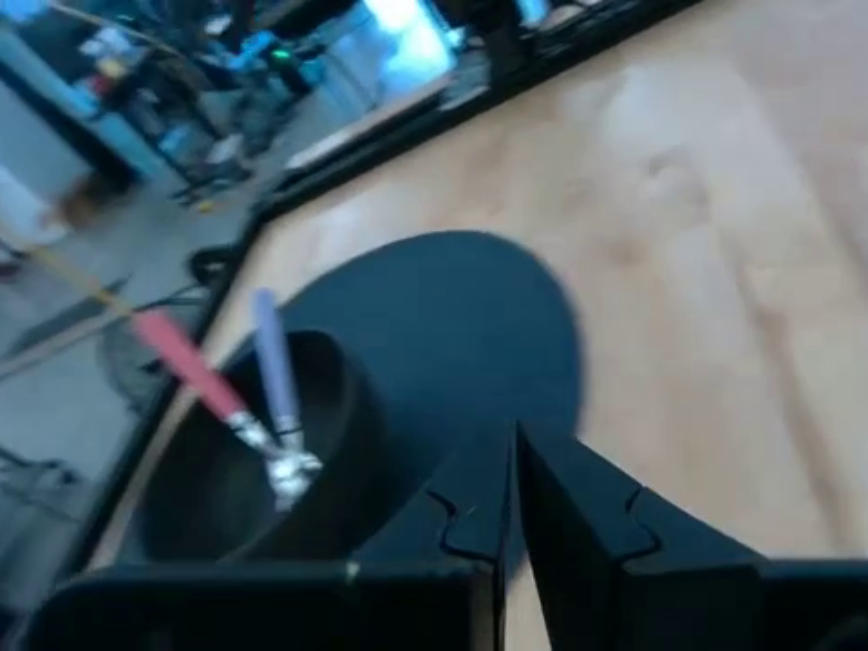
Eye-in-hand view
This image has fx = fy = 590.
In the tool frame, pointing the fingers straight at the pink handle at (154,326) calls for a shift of 19.2 centimeters to the left and 6.3 centimeters down.
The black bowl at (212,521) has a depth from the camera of 32.8 centimeters.
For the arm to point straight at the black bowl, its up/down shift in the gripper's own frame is 15.7 centimeters down.
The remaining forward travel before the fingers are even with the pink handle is 23.8 centimeters.
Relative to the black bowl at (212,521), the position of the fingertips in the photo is higher.
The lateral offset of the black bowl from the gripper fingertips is 14.5 centimeters to the left.
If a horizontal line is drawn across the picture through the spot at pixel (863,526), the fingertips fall above it.
